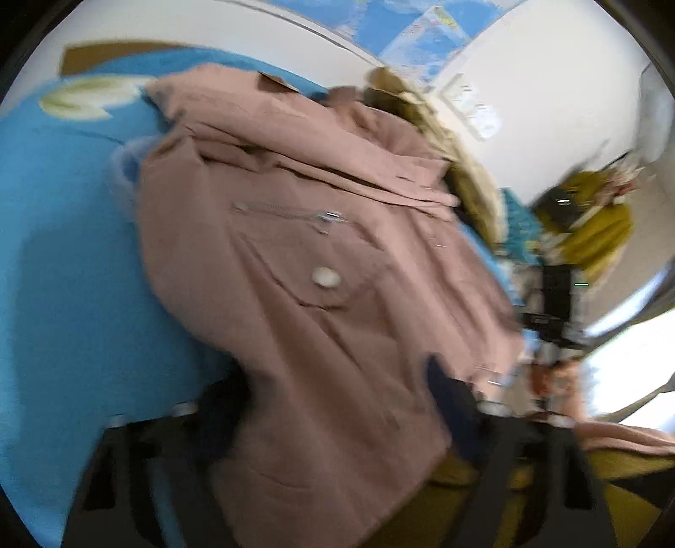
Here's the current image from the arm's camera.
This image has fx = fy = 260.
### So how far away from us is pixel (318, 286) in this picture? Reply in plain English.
It's 157 millimetres away.

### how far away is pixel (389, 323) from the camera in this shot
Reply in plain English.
Roughly 166 millimetres.

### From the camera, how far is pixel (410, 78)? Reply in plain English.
It's 382 millimetres away.

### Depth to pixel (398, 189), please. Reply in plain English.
That's 297 millimetres.

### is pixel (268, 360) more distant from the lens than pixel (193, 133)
nope

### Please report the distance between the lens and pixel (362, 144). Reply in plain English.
Somewhere near 279 millimetres.

